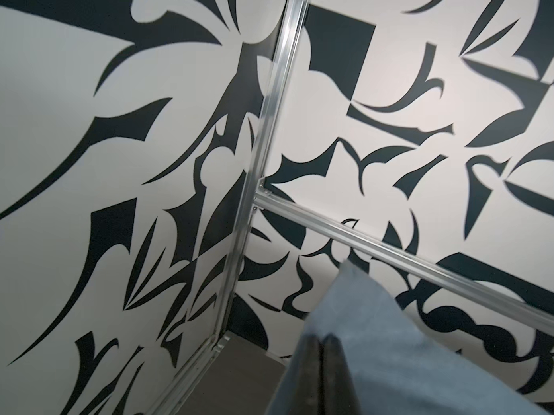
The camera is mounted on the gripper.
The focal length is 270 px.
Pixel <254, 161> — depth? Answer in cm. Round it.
64 cm
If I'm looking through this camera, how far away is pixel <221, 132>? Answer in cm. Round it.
49 cm
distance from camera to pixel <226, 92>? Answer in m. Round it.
0.46 m
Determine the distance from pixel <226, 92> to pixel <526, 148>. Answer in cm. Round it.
56 cm
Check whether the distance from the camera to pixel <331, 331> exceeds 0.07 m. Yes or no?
yes
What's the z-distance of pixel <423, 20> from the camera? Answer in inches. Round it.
18 in
